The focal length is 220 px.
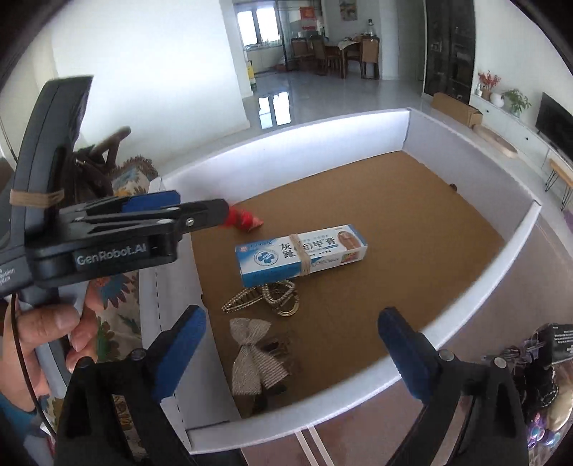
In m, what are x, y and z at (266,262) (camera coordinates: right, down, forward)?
(-0.025, 0.017, 0.225)

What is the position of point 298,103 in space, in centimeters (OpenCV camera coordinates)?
(8.2, -163.1, 213.4)

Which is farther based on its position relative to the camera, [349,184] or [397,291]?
[349,184]

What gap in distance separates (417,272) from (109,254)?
0.29 meters

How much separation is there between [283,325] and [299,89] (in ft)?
10.68

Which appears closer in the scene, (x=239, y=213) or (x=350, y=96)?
(x=239, y=213)

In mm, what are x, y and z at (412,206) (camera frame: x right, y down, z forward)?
(186, -61, 297)

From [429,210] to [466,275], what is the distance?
0.12 meters

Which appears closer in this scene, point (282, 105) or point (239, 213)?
point (239, 213)

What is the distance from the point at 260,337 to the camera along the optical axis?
208 millimetres

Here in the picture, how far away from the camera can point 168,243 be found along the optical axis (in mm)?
104

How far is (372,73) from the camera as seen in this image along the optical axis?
288.8cm

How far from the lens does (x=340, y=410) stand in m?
0.08

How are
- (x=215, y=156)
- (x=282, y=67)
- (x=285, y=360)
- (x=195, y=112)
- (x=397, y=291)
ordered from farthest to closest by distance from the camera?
(x=282, y=67), (x=195, y=112), (x=215, y=156), (x=397, y=291), (x=285, y=360)

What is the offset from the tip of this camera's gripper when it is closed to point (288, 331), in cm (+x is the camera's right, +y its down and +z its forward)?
(-0.4, 5.2, 8.6)

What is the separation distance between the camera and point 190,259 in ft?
0.93

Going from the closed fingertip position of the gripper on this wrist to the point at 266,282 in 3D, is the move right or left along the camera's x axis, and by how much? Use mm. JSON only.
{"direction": "left", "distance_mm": 27}

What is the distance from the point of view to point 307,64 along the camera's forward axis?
11.120 feet

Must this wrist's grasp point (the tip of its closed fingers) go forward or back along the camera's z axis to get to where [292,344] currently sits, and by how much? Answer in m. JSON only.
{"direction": "forward", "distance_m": 0.077}

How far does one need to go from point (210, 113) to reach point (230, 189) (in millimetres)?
1676

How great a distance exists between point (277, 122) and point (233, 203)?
1822 mm

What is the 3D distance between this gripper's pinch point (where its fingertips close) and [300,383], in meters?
0.11

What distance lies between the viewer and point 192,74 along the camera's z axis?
3.879ft

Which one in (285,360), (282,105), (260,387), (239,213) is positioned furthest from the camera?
(282,105)

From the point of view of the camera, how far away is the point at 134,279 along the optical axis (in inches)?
19.73

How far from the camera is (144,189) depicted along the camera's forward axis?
0.72 metres

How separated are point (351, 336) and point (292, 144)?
0.914ft
